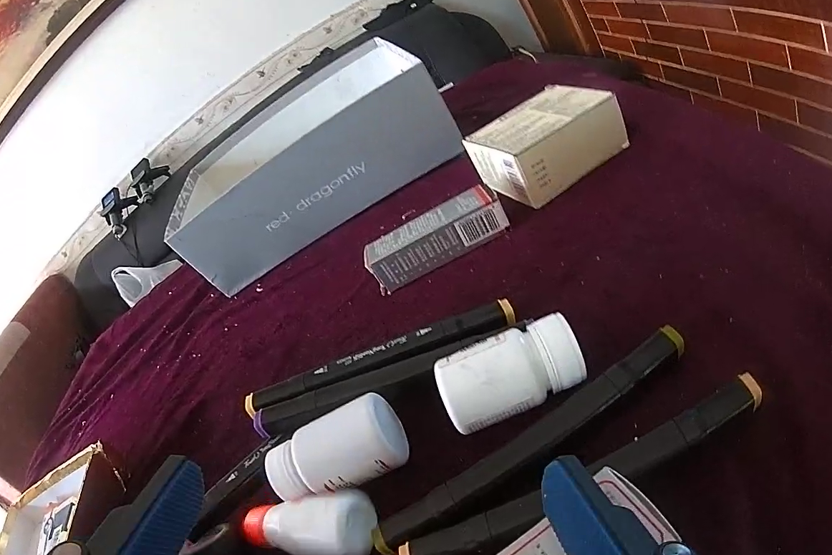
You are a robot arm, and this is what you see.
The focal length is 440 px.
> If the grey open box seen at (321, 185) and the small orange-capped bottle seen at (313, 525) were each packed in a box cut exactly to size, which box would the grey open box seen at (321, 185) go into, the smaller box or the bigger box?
The bigger box.
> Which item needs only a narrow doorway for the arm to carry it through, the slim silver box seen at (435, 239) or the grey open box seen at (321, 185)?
The slim silver box.
